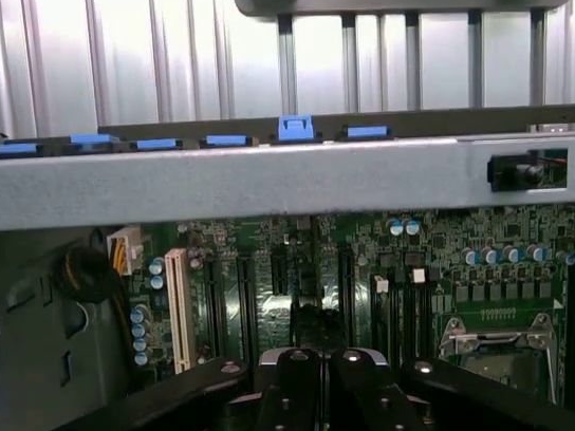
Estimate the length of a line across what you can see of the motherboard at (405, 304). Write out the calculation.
Real size ≈ 27.3 cm
Endpoints: (131, 304), (567, 304)
Size in pixels = 567 - 131 = 436 px
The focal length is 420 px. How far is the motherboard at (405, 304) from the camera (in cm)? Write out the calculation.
Depth = focal length · real size / size in pixels = 420 · 27.3 / 436 = 26.3 cm
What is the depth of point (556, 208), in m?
0.253
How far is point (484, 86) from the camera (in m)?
0.263
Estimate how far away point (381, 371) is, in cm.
10.0
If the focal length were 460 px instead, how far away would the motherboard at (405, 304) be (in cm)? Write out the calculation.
Depth = focal length · real size / size in pixels = 460 · 27.3 / 436 = 28.8 cm
